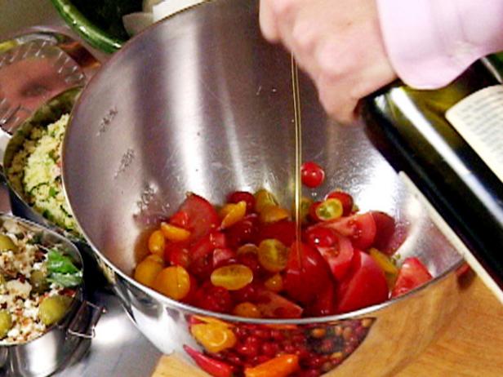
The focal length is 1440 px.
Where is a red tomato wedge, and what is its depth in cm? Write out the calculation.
Location: (362, 285)
Opposite edges: (346, 312), (374, 261)
Size in pixels = sqrt((374 - 346)**2 + (312 - 261)**2) = 58 px
True size ~ 4.3 cm
Distance = focal length * true size / size in pixels = 1440 * 4.3 / 58 = 106.8 cm
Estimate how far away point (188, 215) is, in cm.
117.8
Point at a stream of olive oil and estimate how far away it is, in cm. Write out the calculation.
Location: (296, 152)
Opposite edges: (291, 55), (300, 263)
Size in pixels = sqrt((300 - 291)**2 + (263 - 55)**2) = 208 px
True size ~ 17.2 cm
Distance = focal length * true size / size in pixels = 1440 * 17.2 / 208 = 119.1 cm
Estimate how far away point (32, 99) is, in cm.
131.4
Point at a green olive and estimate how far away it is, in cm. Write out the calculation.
Location: (54, 308)
Opposite edges: (41, 320), (70, 297)
Size in pixels = sqrt((70 - 41)**2 + (320 - 297)**2) = 37 px
True size ~ 3.0 cm
Distance = focal length * true size / size in pixels = 1440 * 3.0 / 37 = 116.8 cm
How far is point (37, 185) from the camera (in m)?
1.245
